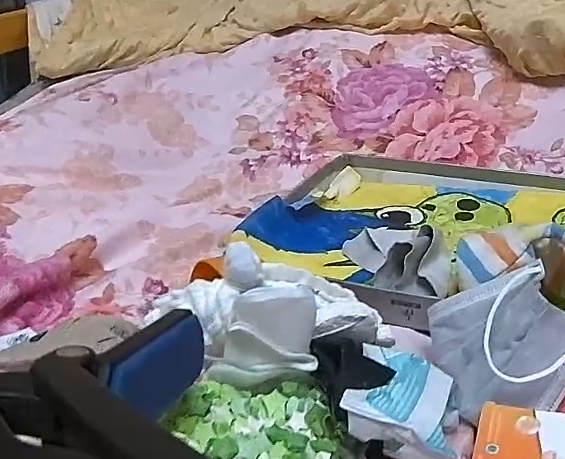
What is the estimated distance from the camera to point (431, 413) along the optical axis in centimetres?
29.3

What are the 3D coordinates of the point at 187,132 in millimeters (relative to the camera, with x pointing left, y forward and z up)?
(120, 752, 118)

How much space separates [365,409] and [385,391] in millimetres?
15

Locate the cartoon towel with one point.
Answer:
(531, 258)

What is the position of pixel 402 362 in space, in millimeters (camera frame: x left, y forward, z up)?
(-67, 340, -77)

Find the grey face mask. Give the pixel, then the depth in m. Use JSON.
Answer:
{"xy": [506, 329], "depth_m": 0.343}

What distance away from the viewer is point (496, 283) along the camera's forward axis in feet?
1.223

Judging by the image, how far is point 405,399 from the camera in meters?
0.295

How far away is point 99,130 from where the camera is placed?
676 mm

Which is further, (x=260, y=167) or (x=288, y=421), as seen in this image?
(x=260, y=167)

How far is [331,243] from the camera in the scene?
58.9 cm

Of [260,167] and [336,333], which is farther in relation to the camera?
[260,167]

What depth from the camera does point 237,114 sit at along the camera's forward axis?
0.774m

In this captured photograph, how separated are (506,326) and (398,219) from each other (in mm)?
287

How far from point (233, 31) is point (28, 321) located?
571 millimetres

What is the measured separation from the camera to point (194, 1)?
0.982 m

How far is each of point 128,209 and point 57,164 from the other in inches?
3.46

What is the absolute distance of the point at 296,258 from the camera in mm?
561

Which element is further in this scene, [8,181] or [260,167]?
[260,167]
